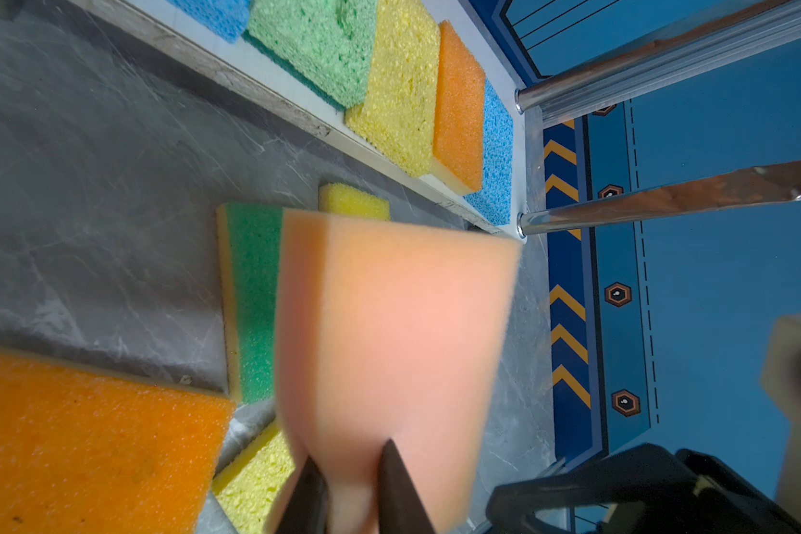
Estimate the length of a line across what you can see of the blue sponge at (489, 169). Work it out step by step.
Real span ≈ 12.6 cm
Endpoints: (486, 219), (494, 90)
Apparent span = √((494 - 486)² + (219 - 90)²) = 129 px
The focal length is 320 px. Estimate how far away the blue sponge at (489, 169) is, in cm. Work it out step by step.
Distance from the camera = focal length · real span / apparent span = 320 · 12.6 / 129 = 31.3 cm
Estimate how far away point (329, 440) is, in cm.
8.1
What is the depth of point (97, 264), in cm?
16.3
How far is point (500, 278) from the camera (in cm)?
10.1
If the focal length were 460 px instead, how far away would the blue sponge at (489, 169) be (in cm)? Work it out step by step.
Distance from the camera = focal length · real span / apparent span = 460 · 12.6 / 129 = 44.9 cm
